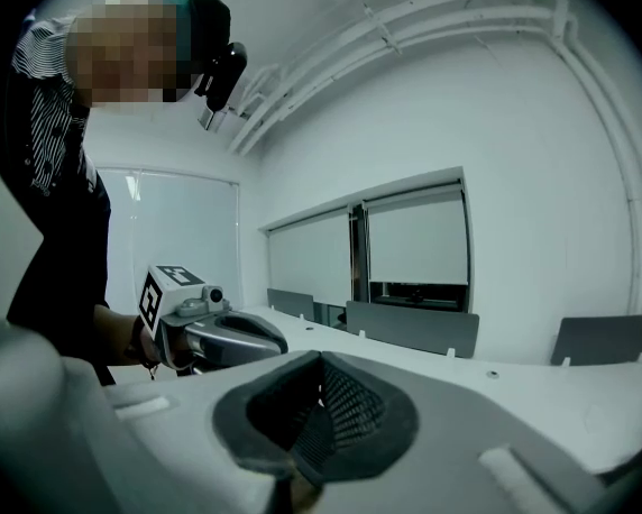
point (436,146) vs point (311,192) nearer camera	point (436,146)
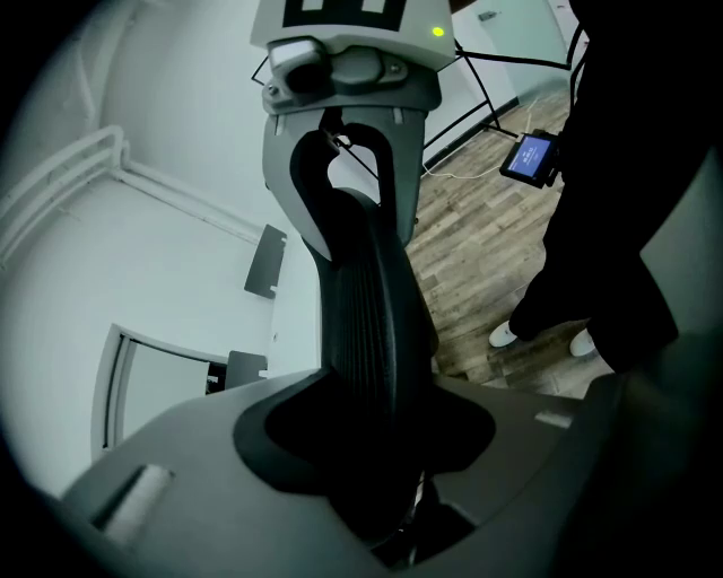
point (450,287) vs point (275,263) nearer camera	point (450,287)
